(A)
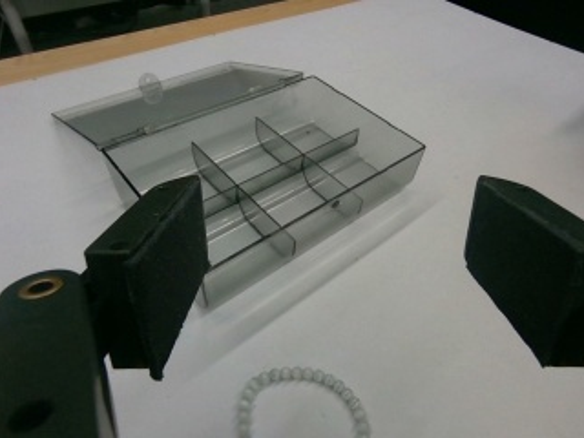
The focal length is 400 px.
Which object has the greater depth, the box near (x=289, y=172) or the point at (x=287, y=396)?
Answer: the box near (x=289, y=172)
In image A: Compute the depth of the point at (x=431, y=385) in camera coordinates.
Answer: 8.2 in
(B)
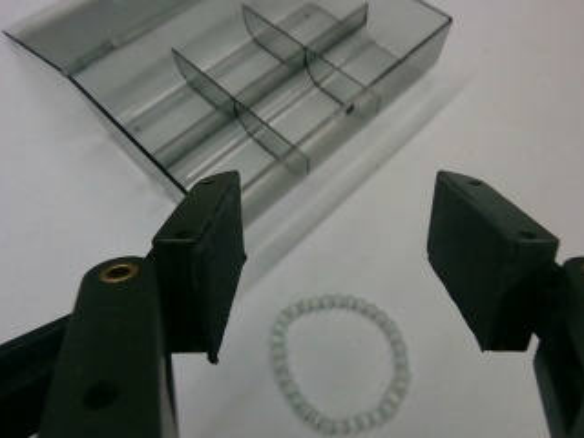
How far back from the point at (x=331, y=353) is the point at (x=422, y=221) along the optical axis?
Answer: 1.1 in
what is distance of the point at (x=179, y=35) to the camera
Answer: 9.8 in
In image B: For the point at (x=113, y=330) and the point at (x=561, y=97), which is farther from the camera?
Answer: the point at (x=561, y=97)
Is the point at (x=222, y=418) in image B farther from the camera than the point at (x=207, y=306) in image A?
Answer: no
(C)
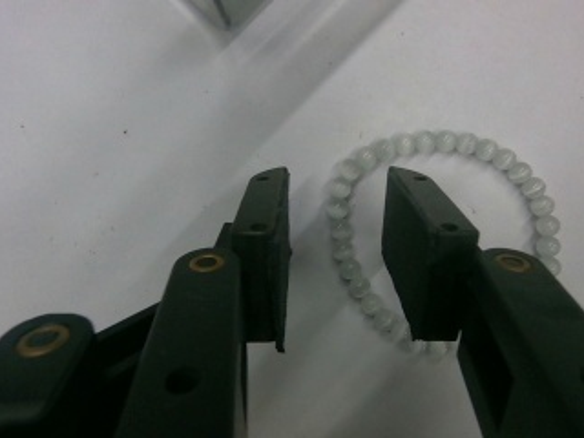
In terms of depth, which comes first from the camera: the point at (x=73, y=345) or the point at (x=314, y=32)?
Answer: the point at (x=73, y=345)
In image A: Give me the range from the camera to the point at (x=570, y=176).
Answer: 13.4 in
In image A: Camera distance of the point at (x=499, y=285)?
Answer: 3.6 in
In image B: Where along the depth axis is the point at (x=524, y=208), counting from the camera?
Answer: 8.6 in
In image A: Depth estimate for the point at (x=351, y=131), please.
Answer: 12.6 in
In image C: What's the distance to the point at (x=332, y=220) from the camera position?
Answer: 4.4 in
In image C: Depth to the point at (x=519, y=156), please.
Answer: 4.3 in
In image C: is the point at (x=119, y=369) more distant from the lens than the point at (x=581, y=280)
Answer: no
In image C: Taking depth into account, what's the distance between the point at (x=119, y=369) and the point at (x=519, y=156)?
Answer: 4.4 in
